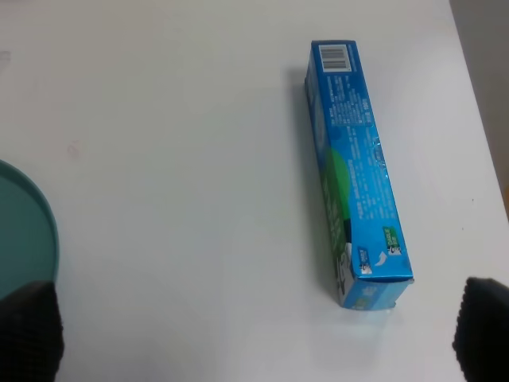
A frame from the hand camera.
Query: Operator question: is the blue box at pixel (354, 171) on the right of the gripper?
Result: yes
